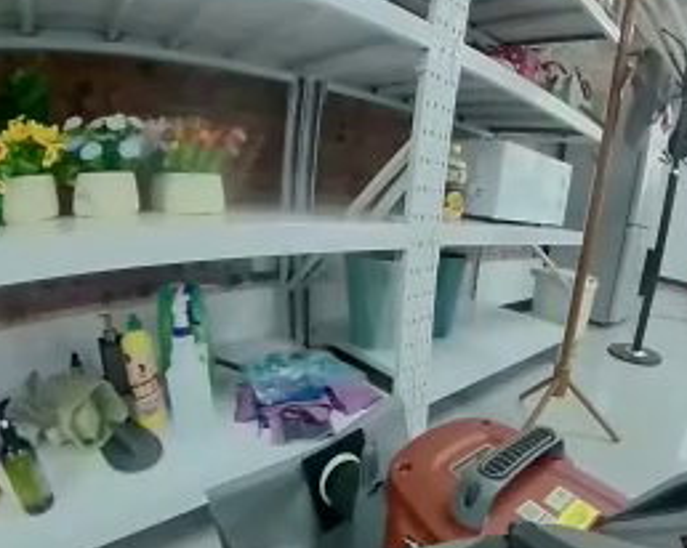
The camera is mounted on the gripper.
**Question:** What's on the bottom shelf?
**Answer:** It holds several bottles including a white spray bottle, a greenish cloth-like item, a dark grey rounded item, blue and purple cloths, teal bins and a pale bin.

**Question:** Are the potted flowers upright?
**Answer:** Yes, the potted flowers are standing upright on the shelf.

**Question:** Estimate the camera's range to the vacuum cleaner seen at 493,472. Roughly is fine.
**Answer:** Approximately 28cm

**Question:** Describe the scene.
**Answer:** White metal shelving stands in a room with a pale floor, holding potted flowers, bottles, folded cloths and other household items. A red and grey machine that looks like a vacuum cleaner is in front of the shelves. To the right are a wooden stand with splayed legs and a black stand with a round base.

